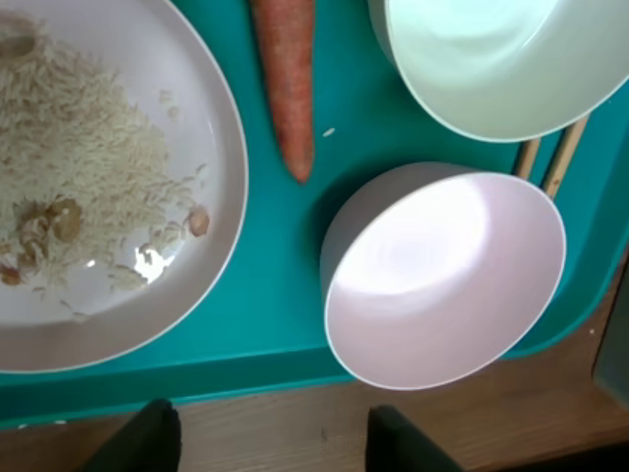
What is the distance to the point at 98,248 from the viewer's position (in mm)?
216

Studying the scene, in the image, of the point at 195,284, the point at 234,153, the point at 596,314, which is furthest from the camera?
the point at 596,314

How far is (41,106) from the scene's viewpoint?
175 mm

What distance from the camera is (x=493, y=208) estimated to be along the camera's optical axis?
0.26 m

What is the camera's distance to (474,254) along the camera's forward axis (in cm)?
27.7

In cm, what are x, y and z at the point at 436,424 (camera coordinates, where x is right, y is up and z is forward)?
(8.7, -13.6, 35.7)

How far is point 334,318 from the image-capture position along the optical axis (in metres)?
0.23

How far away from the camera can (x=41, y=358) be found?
223 millimetres

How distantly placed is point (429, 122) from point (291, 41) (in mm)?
86

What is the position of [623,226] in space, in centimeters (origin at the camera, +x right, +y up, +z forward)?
(17.4, 0.5, 29.0)

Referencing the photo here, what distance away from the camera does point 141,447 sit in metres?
0.07

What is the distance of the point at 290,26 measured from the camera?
181 mm

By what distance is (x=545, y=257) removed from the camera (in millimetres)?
245

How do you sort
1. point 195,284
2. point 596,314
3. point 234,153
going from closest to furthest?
point 234,153 → point 195,284 → point 596,314

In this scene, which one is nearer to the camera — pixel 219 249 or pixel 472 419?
pixel 219 249

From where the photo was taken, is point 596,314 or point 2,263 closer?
point 2,263

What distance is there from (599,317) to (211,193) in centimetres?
28.3

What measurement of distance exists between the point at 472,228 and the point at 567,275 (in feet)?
0.29

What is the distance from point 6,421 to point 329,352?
178mm

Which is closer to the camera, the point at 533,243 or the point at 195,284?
the point at 195,284

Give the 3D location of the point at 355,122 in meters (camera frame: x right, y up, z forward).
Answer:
(0.018, 0.052, 0.230)

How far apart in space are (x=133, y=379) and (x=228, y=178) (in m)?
0.13

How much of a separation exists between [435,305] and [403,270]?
2.9 centimetres
